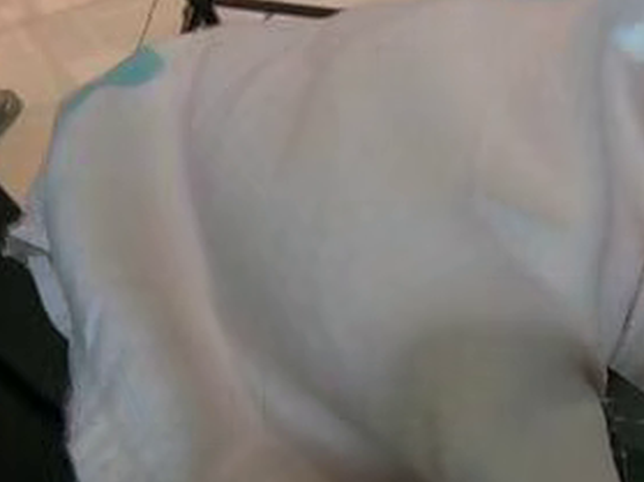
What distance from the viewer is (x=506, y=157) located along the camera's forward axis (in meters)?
0.106

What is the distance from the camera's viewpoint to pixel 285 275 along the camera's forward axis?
10.9 cm

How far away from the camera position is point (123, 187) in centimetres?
13.5

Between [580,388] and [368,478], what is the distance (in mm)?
22

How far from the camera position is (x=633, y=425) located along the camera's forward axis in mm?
81

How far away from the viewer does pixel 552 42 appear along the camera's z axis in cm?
11.5

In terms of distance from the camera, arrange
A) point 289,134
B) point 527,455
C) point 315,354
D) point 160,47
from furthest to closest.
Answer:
point 160,47 → point 289,134 → point 315,354 → point 527,455

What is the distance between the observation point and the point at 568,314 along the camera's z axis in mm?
94

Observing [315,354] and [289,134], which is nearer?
[315,354]

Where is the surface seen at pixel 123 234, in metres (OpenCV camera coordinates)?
(-0.025, -0.001, 0.129)

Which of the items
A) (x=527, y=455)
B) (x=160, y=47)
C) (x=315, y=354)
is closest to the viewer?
(x=527, y=455)

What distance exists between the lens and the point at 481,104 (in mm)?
113

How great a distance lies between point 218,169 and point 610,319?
0.184 ft

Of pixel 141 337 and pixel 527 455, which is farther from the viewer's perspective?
pixel 141 337

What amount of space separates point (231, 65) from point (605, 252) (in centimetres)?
6.8

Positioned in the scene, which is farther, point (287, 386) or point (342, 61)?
point (342, 61)

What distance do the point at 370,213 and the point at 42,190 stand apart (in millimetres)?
59

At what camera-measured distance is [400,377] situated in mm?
93

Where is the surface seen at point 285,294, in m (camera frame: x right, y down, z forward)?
(-0.004, 0.006, 0.107)

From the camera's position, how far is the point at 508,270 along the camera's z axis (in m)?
0.097

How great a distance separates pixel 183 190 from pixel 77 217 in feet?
0.051

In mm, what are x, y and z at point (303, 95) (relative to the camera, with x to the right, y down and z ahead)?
(-2, -19, 127)

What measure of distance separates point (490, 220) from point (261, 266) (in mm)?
28
